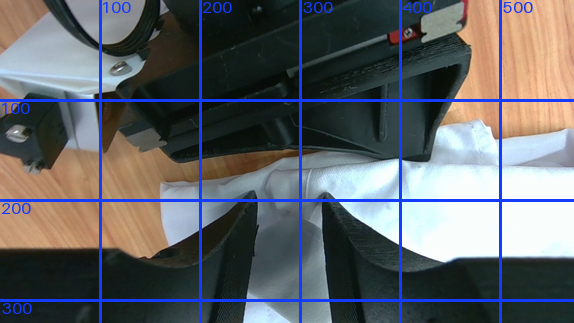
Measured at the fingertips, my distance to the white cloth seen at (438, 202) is 7 cm.
